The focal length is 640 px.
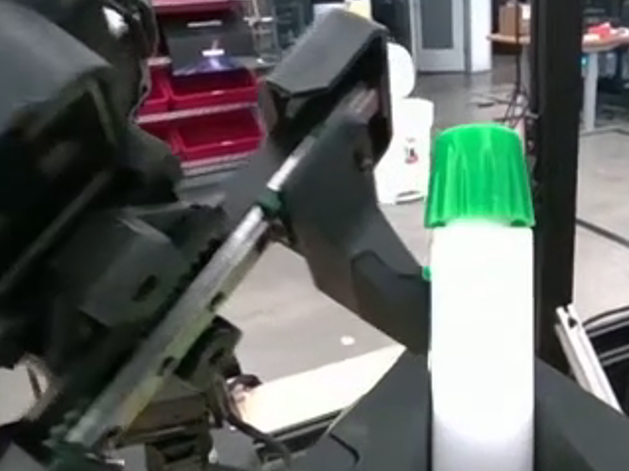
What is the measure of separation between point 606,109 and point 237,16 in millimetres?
3247

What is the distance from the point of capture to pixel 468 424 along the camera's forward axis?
79 mm

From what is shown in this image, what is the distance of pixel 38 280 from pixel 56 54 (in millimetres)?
53

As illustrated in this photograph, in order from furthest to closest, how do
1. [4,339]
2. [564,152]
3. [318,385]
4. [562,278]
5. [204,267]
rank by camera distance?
[318,385]
[562,278]
[564,152]
[204,267]
[4,339]

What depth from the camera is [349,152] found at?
0.16m

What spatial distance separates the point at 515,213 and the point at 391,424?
0.03 metres

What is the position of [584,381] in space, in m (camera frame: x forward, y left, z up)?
(0.578, -0.260, -0.140)

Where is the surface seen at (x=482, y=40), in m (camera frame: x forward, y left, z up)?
(5.748, -1.528, 1.768)

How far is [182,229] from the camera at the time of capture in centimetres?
16.1

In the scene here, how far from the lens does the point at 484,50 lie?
18.869 ft

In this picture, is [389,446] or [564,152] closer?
[389,446]

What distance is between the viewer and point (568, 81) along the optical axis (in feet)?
1.72

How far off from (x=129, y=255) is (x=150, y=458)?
1.378ft

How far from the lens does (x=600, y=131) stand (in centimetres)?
527.1

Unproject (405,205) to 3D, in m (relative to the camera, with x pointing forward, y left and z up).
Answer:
(4.028, -0.583, 0.185)

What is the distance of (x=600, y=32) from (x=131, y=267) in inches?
229.06

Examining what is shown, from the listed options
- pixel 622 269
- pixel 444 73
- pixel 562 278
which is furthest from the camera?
pixel 444 73

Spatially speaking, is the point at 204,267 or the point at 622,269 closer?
the point at 204,267

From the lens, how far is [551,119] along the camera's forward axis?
53.3 centimetres

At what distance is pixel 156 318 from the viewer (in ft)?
0.53

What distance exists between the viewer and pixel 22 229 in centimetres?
13.9

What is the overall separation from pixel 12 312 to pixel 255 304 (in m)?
2.88

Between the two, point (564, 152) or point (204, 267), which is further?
point (564, 152)
